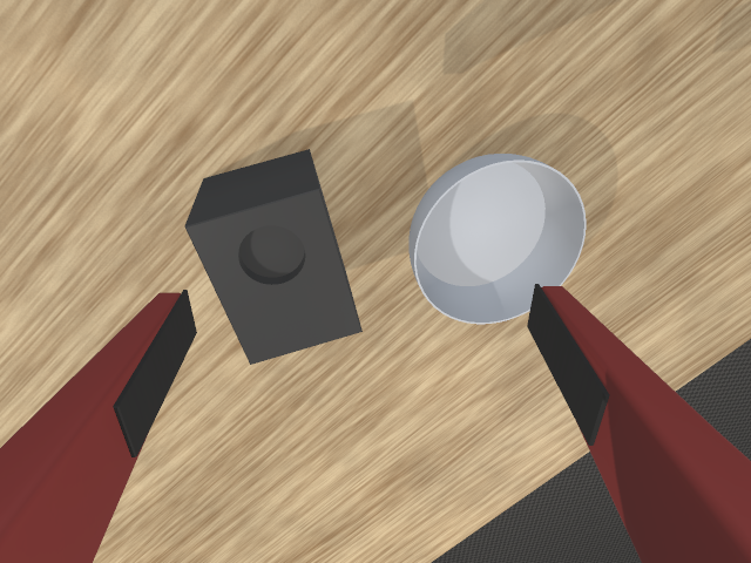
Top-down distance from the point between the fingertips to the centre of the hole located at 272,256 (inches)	1.2
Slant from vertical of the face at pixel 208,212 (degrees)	0
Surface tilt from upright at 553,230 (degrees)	22
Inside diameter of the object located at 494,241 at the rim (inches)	3.4
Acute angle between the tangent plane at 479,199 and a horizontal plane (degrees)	0
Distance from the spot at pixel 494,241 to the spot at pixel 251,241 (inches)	5.4
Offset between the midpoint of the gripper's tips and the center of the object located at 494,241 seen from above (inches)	3.6
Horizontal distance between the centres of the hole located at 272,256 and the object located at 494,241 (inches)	4.4
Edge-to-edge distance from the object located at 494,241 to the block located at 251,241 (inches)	1.3
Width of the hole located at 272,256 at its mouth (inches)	1.0
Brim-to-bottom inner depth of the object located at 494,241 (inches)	1.1
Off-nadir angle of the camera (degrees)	31
